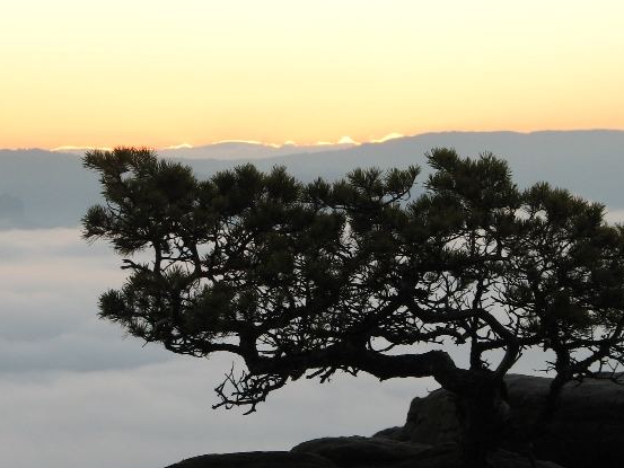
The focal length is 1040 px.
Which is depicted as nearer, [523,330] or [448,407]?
[523,330]

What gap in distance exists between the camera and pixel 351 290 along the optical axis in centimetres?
2217

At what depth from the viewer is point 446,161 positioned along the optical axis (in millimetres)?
22885

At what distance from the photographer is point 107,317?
2312 cm

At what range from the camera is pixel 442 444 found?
87.4 feet

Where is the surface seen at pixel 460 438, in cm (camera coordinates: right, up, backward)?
(347, -476, -2413)

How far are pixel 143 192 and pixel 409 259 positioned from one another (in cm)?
598

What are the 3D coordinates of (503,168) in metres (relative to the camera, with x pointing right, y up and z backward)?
(4.07, 1.39, -22.16)

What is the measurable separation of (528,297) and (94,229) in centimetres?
970

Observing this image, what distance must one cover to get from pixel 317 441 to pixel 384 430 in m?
10.6

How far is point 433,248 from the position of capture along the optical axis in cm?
2156

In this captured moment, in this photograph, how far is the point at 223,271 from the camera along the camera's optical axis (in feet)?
77.2

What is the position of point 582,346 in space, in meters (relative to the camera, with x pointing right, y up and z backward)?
(5.73, -2.39, -21.96)

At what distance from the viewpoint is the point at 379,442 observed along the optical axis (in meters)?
27.4

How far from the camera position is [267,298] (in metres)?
21.3

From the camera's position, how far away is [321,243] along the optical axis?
853 inches

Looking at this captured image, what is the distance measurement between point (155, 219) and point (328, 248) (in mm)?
3982

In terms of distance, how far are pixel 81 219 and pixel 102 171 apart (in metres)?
1.17

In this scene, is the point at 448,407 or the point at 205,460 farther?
the point at 448,407

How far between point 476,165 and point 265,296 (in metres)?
5.32
